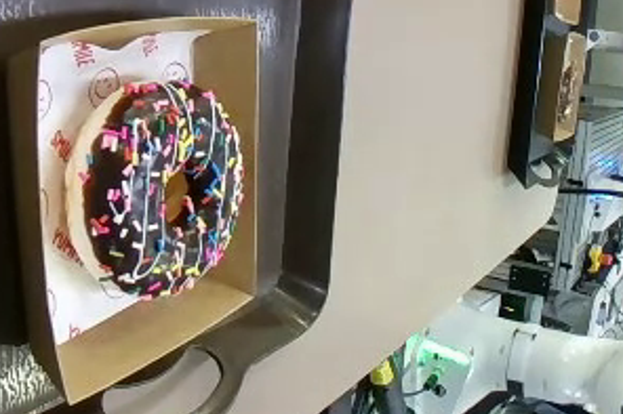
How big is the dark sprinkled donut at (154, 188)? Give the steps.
Actual size ≈ 8.9 cm
Edge pixels: (155, 82), (169, 294)
Size in pixels = √((169 - 155)² + (294 - 82)²) = 212 px
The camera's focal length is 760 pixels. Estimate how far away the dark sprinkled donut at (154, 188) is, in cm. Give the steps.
Distance = focal length · actual size / size in pixels = 760 · 8.9 / 212 = 31.9 cm
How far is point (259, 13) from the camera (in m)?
0.408
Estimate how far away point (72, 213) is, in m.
0.279
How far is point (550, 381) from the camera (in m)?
1.121
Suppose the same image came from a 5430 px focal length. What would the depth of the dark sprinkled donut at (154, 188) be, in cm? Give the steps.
Distance = focal length · actual size / size in pixels = 5430 · 8.9 / 212 = 228.0 cm
